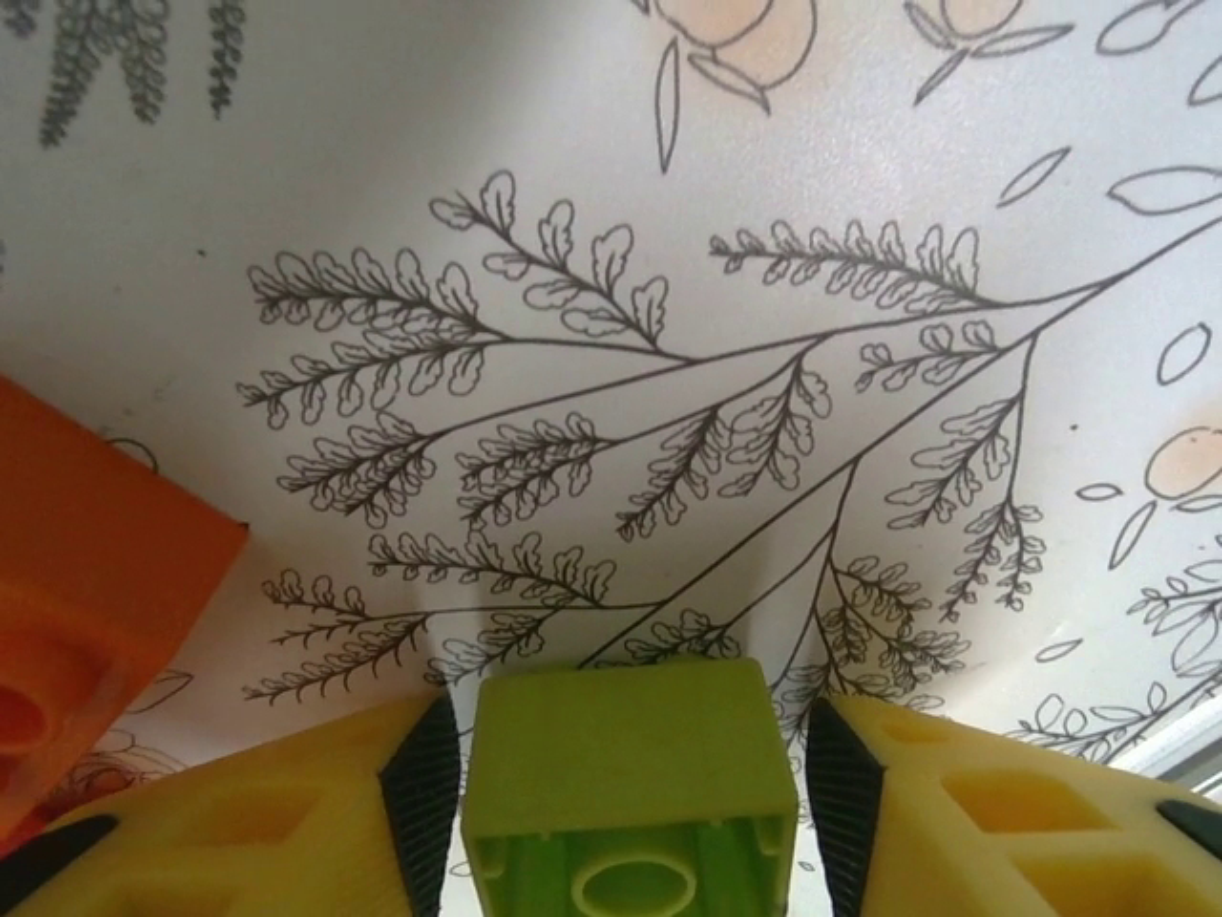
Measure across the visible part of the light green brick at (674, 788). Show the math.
Real size ≈ 3.1 cm
Endpoints: (468, 788), (795, 788)
Size in pixels = 795 − 468 = 327 px
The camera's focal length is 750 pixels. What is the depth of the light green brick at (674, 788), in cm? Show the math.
Depth = focal length × real size / size in pixels = 750 × 3.1 / 327 = 7.1 cm
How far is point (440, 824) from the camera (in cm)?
8.7
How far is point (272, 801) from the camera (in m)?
0.070
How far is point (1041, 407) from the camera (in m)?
0.075
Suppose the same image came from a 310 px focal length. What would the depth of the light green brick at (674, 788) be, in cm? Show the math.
Depth = focal length × real size / size in pixels = 310 × 3.1 / 327 = 2.9 cm
